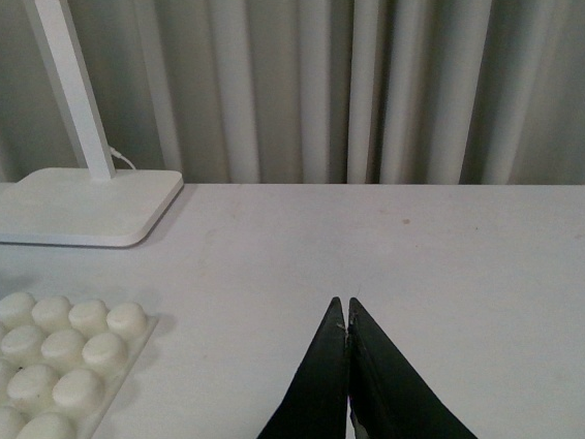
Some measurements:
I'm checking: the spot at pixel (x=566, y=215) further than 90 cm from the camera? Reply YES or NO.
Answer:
NO.
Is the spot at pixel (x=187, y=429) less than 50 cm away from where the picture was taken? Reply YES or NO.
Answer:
YES.
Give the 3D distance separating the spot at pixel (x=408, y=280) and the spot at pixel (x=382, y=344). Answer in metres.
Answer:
0.310 m.
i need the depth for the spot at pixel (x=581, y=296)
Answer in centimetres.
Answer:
34.6 cm.
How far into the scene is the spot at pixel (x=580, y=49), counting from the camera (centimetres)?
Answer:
48.1 cm.
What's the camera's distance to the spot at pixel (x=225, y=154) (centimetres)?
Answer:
60.1 cm.
